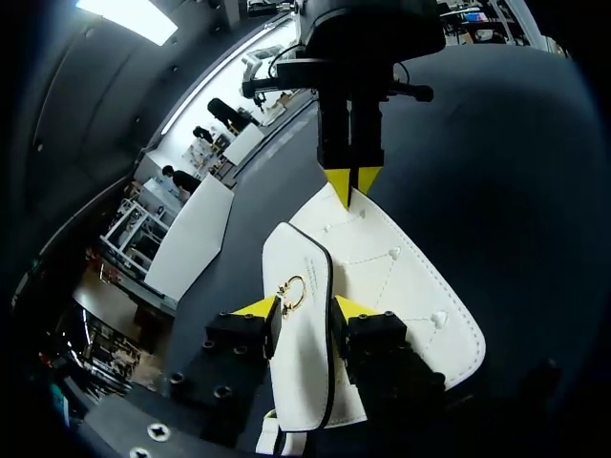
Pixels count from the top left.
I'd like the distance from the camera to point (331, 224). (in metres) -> 0.176
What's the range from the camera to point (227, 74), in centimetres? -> 389.7
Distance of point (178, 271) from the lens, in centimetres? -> 51.1
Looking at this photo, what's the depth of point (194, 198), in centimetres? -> 55.2
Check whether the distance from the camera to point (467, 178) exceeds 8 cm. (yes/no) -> Yes.
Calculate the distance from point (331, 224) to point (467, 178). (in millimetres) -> 147
